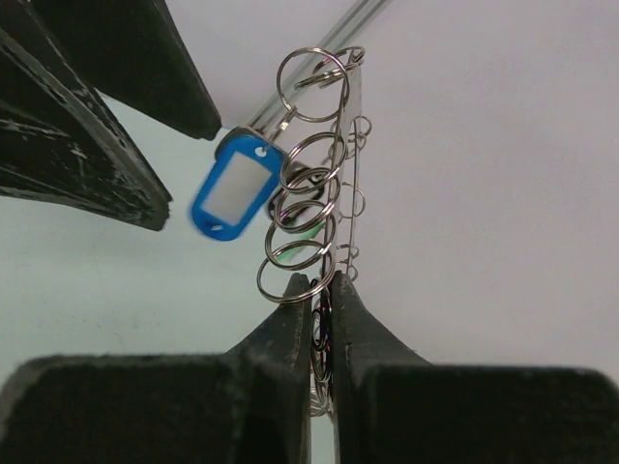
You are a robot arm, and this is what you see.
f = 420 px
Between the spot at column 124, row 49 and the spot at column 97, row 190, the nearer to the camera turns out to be the spot at column 97, row 190.
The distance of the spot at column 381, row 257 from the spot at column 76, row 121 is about 63.1 centimetres.
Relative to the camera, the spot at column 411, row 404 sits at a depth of 3.1 centimetres.
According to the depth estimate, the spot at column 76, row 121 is 11.2 centimetres from the camera.
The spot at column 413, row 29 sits 68.3 centimetres from the camera.
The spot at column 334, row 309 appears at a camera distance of 10.5 centimetres.
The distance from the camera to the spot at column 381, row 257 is 71.0 centimetres.
